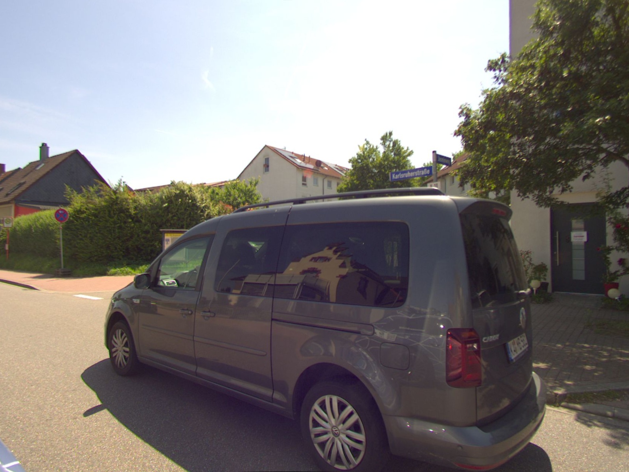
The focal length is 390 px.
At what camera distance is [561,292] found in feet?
9.65

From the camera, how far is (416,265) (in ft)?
7.45

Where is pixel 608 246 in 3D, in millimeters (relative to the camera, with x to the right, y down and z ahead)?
(1325, 46, 1860)

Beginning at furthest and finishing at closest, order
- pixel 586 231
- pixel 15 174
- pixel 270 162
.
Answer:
pixel 270 162
pixel 15 174
pixel 586 231

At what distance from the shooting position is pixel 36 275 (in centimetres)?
1766

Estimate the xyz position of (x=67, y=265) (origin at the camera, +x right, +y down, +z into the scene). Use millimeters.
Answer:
(-11462, 1319, 17474)

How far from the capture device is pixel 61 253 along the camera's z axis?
19.1m

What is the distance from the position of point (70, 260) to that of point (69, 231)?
1388 mm

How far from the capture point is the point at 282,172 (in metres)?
49.9

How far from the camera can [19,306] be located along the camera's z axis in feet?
30.2

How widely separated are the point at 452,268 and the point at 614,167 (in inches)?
358

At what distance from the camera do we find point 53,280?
50.8 ft

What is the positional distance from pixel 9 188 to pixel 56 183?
5.57 metres

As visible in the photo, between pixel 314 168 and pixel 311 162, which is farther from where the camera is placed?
pixel 311 162

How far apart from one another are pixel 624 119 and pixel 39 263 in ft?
74.9

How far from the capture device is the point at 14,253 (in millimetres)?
23584

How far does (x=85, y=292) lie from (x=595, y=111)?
1342 centimetres

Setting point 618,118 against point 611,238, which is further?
point 618,118

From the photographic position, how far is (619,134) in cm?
541

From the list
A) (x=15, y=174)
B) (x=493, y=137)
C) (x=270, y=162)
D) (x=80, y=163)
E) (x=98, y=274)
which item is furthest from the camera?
(x=270, y=162)

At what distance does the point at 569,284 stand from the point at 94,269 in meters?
17.6

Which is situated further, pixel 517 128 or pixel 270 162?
pixel 270 162

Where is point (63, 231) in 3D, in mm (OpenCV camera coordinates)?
(-11399, -188, 17100)
